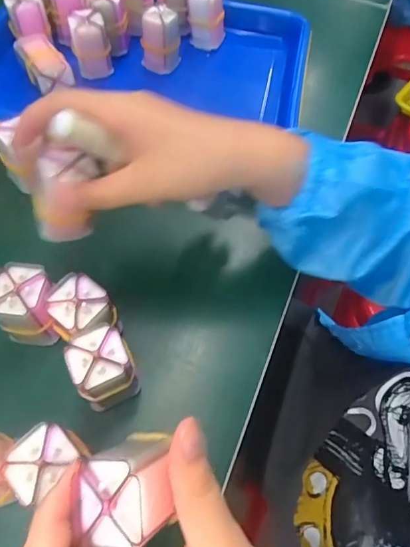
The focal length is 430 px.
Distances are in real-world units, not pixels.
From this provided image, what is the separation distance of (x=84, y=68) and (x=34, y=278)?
248mm

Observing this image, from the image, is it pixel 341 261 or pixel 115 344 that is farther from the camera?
pixel 341 261

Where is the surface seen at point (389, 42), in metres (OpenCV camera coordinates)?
(0.497, -0.621, 1.077)

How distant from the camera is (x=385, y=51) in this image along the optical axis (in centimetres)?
112.4

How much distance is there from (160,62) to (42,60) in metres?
0.112

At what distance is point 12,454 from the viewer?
9.58 inches

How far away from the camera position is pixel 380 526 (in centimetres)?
30.2

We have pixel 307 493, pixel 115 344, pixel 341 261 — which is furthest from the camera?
pixel 307 493

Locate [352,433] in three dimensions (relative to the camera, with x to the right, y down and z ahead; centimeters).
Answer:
(11.8, 12.5, 35.3)

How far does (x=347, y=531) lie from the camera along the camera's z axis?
1.010 feet

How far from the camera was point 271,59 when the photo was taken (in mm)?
484

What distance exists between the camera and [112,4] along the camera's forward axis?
40.2 cm

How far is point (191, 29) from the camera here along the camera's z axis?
0.450m

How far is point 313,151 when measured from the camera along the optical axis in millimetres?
267

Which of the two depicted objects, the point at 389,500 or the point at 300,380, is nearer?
the point at 389,500

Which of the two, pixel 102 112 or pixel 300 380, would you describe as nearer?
pixel 102 112

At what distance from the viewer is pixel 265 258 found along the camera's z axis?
392 millimetres

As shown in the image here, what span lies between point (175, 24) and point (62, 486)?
15.89 inches

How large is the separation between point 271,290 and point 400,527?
0.644ft

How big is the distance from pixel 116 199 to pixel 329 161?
13.6 cm

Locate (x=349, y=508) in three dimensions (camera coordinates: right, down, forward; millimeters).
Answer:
(102, 163, 317)

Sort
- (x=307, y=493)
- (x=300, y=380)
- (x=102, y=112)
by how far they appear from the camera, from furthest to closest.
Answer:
(x=300, y=380), (x=307, y=493), (x=102, y=112)

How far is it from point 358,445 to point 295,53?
0.414 m
